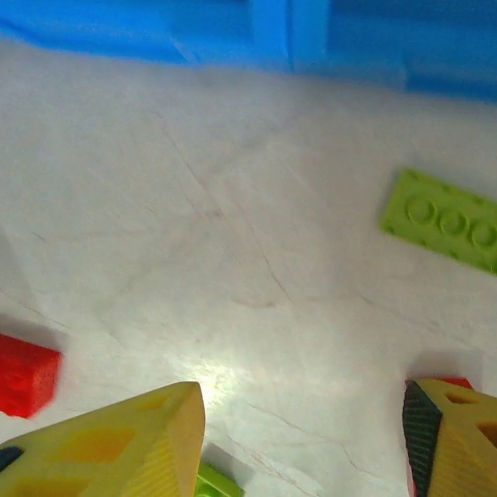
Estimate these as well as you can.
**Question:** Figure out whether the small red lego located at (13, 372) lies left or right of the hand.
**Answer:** left

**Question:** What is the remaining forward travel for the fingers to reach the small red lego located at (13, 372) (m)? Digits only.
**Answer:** 0.090

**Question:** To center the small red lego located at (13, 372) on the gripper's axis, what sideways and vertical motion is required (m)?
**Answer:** left 0.148, down 0.076

